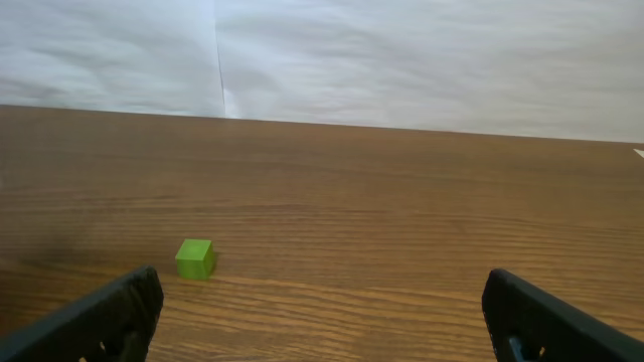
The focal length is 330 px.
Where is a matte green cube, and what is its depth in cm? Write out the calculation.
Location: (195, 256)
Edge pixels: (195, 239), (195, 279)
Apparent span = 279 - 239 = 40 px
Physical span: about 3.7 cm
Distance from the camera = focal length * physical span / apparent span = 330 * 3.7 / 40 = 30.5 cm
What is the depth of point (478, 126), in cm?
63.6
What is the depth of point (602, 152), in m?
0.59
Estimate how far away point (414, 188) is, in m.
0.47
